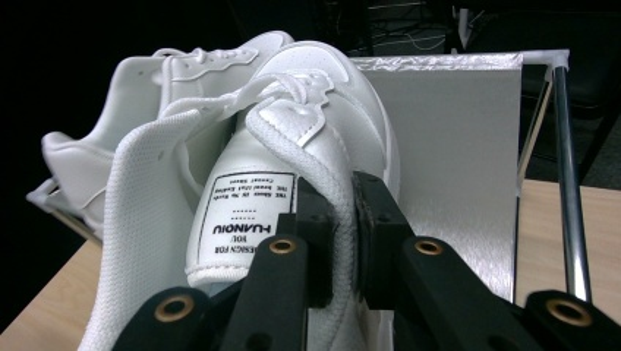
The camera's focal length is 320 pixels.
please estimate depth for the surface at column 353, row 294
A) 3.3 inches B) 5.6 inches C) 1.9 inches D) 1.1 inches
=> A)
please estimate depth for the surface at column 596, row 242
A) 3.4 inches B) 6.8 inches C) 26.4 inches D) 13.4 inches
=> D)
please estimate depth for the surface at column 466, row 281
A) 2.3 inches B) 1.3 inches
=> A)
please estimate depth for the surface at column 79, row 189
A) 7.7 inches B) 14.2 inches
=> A)
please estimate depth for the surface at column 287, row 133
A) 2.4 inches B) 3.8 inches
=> B)
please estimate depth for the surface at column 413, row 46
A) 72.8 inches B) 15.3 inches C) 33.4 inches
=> A)
